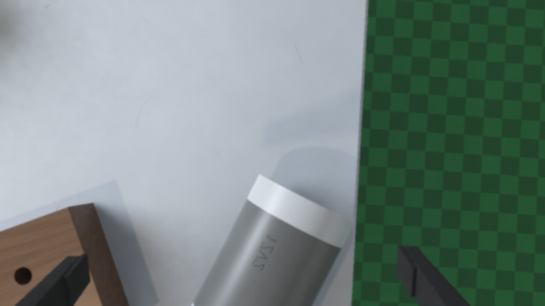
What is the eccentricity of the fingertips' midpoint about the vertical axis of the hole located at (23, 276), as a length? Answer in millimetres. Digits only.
126
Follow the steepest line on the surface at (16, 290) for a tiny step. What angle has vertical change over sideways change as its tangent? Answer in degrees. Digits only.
0
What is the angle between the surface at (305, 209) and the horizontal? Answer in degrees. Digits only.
2
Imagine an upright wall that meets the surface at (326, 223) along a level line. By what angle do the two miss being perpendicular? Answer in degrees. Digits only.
24
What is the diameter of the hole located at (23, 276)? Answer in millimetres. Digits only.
10
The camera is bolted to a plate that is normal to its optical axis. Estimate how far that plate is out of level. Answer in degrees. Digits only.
3
